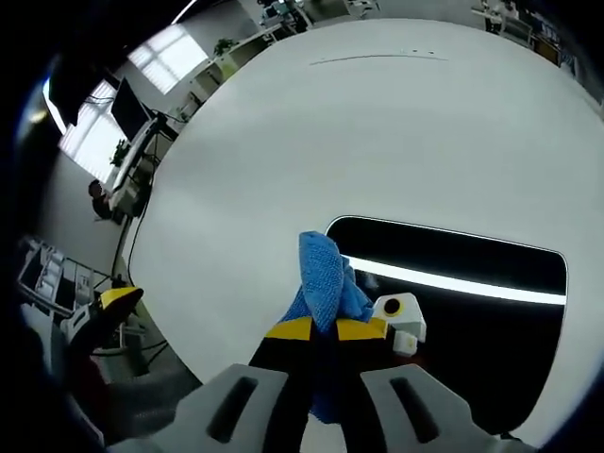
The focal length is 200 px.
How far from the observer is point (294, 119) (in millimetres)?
253

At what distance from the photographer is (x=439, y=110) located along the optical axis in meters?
0.170

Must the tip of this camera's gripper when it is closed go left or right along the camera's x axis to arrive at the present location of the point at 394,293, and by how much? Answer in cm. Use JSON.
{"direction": "right", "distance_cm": 4.5}

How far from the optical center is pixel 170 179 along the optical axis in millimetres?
365

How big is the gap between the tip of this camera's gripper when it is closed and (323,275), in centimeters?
3.5

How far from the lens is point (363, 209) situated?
0.529 ft

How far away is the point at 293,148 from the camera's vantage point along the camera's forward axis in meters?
0.226

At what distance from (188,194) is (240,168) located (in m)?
0.124

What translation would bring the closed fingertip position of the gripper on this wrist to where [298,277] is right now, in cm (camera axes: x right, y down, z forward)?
(-2.3, -1.5, 3.2)

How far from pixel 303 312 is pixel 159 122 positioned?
2.994 ft

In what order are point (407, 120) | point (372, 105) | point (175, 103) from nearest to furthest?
point (407, 120) < point (372, 105) < point (175, 103)

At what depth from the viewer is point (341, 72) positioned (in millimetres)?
277

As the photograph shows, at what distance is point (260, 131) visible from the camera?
10.76 inches

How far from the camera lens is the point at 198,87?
3.187 meters

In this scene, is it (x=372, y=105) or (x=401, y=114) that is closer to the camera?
(x=401, y=114)

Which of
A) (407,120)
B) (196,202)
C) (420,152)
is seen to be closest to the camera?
(420,152)

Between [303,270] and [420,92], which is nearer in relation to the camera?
[303,270]

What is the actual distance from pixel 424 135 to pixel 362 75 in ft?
0.592

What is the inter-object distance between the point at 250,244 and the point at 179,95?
518.9cm

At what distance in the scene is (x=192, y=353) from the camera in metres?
0.169

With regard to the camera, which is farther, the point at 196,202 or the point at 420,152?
the point at 196,202

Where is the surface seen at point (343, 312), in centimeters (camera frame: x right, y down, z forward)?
(1.8, 4.7, 10.4)

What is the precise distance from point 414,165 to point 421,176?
1.4 cm

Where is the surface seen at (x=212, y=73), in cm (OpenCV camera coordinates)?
(-236.9, -372.5, 315.8)

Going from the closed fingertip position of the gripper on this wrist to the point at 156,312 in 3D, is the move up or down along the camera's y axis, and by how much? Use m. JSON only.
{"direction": "down", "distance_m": 0.077}

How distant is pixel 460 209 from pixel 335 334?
13.4cm

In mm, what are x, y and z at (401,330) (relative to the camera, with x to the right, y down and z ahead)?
(54, 61, 100)
